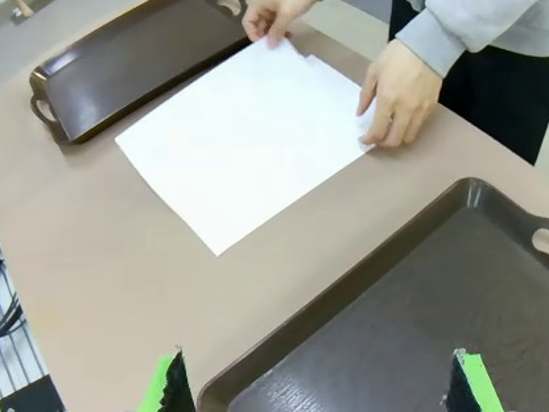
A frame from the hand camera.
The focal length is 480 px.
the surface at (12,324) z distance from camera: 680 millimetres
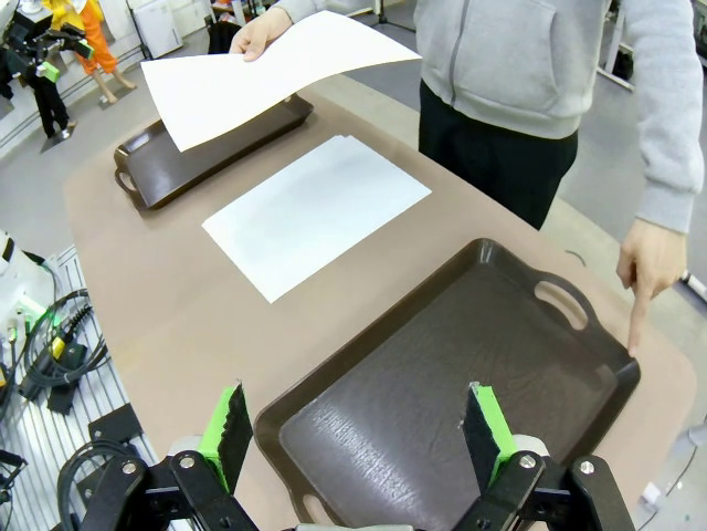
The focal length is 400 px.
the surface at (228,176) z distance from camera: 684 millimetres
